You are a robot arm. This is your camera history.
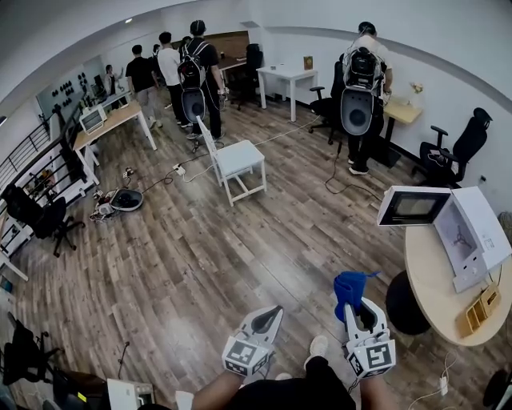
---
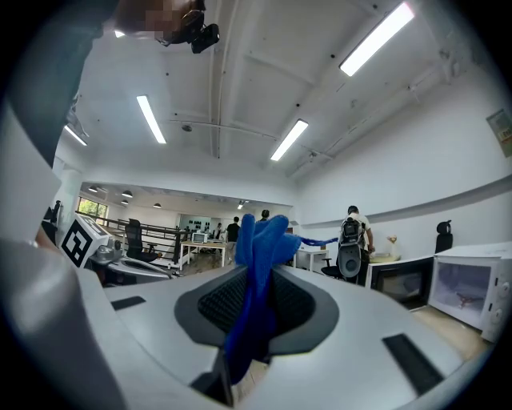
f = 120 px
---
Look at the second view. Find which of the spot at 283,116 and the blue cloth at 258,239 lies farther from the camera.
The spot at 283,116.
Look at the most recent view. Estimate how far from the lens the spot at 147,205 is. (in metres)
4.10 m.
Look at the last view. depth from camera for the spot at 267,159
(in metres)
3.72 m.
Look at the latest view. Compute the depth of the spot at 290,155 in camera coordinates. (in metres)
3.25 m.
